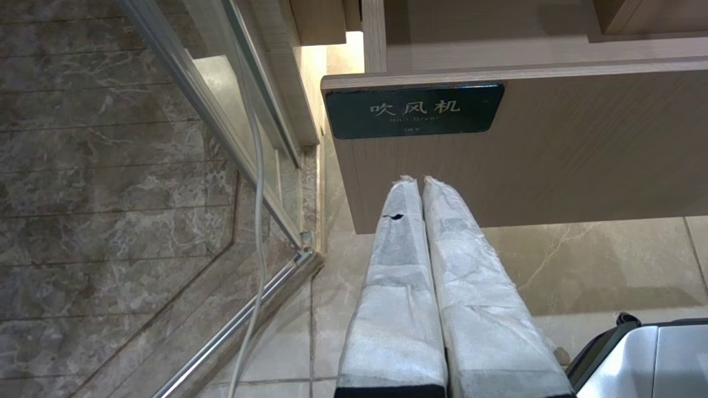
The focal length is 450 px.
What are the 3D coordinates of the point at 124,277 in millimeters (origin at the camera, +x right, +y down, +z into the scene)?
(-338, 117, 667)

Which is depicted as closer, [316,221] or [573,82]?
[573,82]

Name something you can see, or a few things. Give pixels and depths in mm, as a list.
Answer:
- marble floor (627,263): 645 mm
- chrome rail (216,346): 604 mm

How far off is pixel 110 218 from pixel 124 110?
0.204 metres

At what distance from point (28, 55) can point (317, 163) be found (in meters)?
0.601

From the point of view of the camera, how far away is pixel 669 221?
2.183 feet

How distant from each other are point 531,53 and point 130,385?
663 millimetres

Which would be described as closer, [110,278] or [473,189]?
[473,189]

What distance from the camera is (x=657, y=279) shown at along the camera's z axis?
0.632 metres

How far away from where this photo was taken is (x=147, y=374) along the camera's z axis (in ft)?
1.994

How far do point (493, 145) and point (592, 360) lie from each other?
22.9 centimetres

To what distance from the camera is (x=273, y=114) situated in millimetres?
560

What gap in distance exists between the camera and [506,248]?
2.190 ft

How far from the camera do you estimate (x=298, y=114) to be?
0.637m

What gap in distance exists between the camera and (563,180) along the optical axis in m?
0.362

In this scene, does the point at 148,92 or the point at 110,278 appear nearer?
the point at 110,278

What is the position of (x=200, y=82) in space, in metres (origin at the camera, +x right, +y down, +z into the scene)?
(-0.103, -0.078, 0.308)

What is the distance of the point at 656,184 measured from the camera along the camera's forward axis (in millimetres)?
373
